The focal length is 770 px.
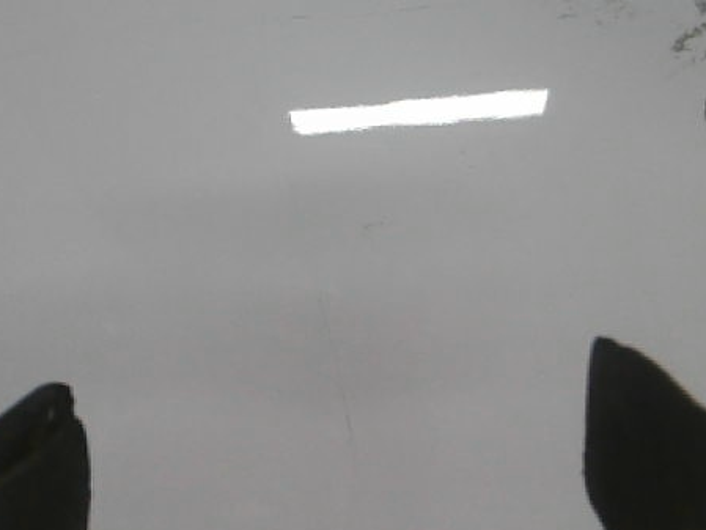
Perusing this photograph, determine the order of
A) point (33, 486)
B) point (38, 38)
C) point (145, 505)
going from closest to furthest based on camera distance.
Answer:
point (33, 486) → point (38, 38) → point (145, 505)

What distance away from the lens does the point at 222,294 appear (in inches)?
14.54

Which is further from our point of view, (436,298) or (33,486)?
(436,298)

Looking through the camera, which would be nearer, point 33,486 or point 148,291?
point 33,486

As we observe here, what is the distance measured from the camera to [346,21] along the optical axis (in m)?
0.353

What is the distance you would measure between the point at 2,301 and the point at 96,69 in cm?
12.1

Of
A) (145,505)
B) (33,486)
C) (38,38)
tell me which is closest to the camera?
(33,486)

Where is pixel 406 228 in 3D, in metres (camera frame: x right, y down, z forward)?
(0.025, -0.017, 0.364)

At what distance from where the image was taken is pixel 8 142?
1.191 feet

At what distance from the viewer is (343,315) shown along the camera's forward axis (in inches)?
14.55

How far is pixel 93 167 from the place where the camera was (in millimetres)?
363

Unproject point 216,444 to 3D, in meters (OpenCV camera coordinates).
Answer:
(-0.066, 0.087, 0.379)

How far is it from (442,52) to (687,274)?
0.500ft

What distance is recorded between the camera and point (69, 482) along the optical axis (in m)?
0.109

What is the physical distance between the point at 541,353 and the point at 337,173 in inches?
5.03

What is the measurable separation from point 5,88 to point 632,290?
0.310 m

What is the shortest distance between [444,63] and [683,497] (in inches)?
11.35

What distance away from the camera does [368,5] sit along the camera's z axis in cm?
35.2

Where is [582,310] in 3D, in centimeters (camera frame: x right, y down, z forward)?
(10.7, 2.1, 36.9)

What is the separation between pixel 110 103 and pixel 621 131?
238 mm

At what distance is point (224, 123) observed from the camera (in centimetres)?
36.0

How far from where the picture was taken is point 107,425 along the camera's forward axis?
1.245 feet
